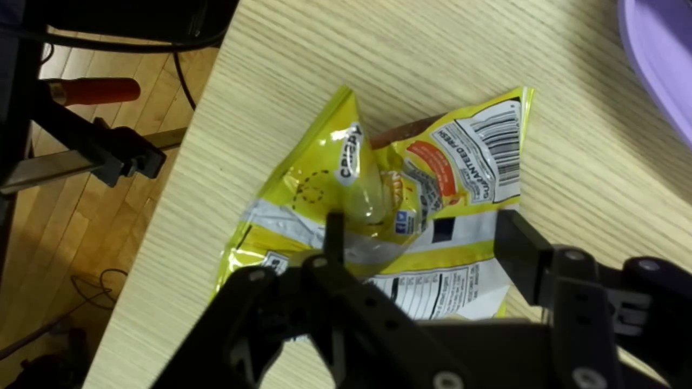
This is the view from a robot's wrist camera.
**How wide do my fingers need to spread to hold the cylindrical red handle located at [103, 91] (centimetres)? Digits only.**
2.2

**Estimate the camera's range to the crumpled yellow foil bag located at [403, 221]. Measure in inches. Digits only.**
6.3

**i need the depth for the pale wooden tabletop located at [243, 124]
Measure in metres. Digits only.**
0.220

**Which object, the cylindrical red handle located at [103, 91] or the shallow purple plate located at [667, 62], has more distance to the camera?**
cylindrical red handle

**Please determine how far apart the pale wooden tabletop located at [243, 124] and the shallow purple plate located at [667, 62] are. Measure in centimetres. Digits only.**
20.6

